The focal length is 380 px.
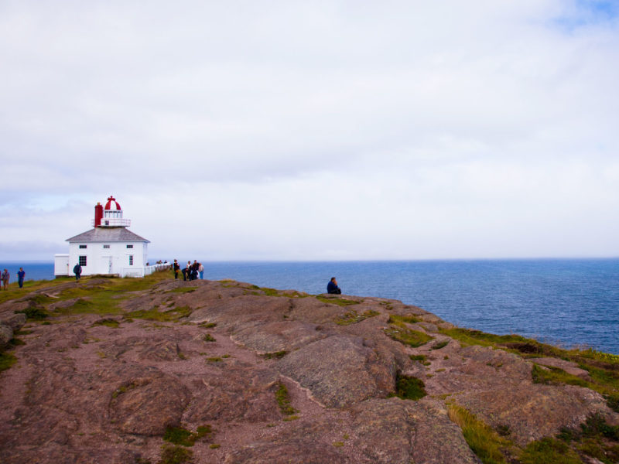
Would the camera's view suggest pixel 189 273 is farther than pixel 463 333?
Yes

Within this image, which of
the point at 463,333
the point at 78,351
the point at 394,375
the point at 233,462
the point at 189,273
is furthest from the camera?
the point at 189,273

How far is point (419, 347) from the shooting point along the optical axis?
22.9 metres

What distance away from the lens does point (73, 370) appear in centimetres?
1644

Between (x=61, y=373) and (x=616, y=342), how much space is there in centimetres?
5392

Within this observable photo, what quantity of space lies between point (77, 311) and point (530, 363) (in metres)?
32.4

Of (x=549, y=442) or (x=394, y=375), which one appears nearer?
(x=549, y=442)

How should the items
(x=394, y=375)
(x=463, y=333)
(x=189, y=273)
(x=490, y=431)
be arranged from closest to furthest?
1. (x=490, y=431)
2. (x=394, y=375)
3. (x=463, y=333)
4. (x=189, y=273)

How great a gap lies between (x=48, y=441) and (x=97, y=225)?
6418cm

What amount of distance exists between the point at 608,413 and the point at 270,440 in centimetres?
1179

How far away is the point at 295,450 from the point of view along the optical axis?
34.8 feet

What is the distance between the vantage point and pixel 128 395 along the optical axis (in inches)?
556

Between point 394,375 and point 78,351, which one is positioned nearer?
point 394,375

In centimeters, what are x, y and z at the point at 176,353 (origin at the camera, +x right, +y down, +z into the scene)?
(-696, 639, 2016)

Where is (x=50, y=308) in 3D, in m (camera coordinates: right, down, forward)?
(-20.67, 6.15, 30.70)

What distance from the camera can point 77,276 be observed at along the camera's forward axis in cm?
5500

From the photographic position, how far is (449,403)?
566 inches

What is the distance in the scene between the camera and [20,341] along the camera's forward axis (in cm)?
2088

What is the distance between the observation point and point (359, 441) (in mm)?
11555

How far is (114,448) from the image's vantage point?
447 inches

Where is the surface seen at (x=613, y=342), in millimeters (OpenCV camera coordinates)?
(35051, 12693, 44250)

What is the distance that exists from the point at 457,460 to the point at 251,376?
29.2 ft

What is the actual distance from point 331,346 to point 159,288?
94.7 feet
